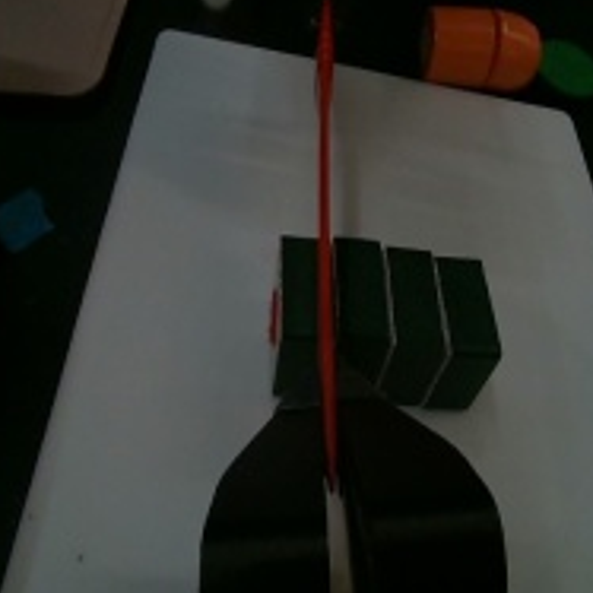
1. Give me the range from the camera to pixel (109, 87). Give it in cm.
It's roughly 28.1 centimeters from the lens.
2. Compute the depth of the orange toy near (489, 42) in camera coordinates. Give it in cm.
Depth: 30.9 centimeters.
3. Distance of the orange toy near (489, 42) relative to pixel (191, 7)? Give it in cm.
It comes to 19.3 centimeters.
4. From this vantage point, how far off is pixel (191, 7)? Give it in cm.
Close to 32.3 centimeters.
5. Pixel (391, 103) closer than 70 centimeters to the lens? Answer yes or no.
Yes
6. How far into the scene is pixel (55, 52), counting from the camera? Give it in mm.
About 284 millimeters from the camera.
